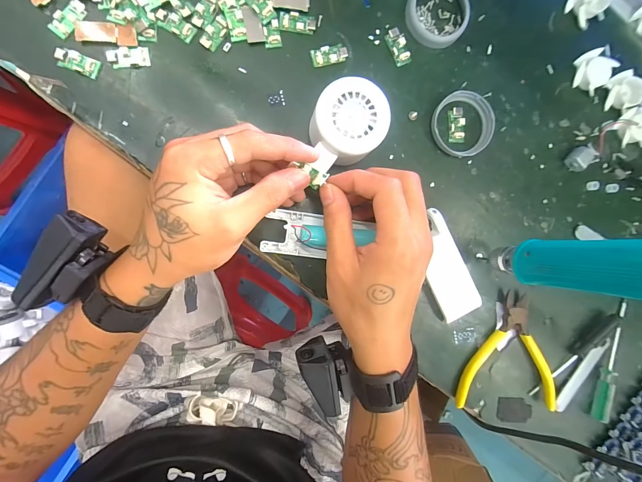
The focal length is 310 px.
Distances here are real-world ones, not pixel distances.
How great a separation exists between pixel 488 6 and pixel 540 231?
0.225 m

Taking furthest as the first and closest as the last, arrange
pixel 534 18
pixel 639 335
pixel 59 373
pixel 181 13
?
pixel 639 335, pixel 534 18, pixel 181 13, pixel 59 373

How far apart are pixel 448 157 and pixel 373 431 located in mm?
256

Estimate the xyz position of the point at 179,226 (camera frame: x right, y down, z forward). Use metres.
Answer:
(-0.091, -0.009, 0.198)

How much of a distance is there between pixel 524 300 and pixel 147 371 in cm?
42.9

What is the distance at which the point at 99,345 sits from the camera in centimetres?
23.2

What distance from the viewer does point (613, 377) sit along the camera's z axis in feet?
1.095

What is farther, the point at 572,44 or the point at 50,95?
the point at 572,44

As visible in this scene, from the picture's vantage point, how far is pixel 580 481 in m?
0.346

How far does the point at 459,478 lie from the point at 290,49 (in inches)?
31.54

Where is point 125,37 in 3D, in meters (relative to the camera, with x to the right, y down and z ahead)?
(-0.160, -0.166, 0.248)

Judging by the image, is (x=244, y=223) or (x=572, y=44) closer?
(x=244, y=223)

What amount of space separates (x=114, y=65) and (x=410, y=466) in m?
0.423

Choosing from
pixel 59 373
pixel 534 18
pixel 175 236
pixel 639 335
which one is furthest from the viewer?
pixel 639 335

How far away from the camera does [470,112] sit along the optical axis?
301 mm

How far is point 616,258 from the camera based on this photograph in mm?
178

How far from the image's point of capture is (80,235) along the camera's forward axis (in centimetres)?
21.2

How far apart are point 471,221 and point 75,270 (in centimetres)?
33.2

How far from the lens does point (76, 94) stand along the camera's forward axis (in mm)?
249

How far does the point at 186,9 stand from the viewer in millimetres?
256

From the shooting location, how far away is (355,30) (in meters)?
0.281

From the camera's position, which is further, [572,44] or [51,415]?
[572,44]

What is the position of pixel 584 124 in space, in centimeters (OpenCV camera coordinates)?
(27.0, -12.0, 32.5)
